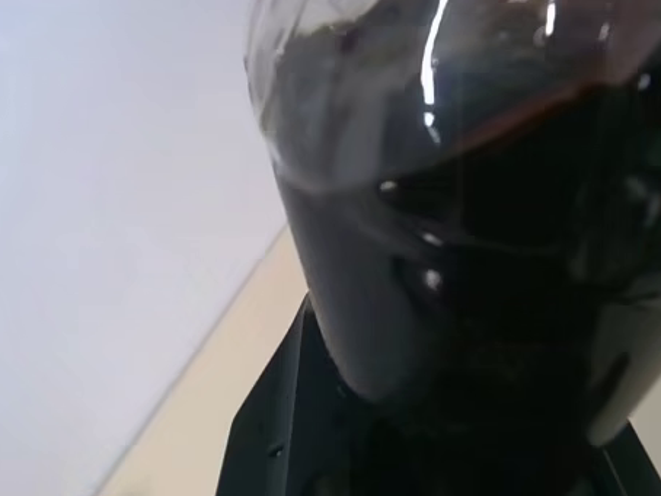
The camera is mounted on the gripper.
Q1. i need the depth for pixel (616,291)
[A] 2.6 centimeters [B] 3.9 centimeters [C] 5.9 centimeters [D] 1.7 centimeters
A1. C

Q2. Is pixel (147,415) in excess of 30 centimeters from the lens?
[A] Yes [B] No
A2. A

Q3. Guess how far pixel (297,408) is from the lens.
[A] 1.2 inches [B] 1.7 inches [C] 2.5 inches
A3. C

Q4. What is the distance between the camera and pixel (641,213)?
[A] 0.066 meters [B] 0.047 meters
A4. A

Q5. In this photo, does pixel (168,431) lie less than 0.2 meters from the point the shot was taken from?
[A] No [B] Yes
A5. A

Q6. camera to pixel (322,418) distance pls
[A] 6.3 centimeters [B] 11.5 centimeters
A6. A

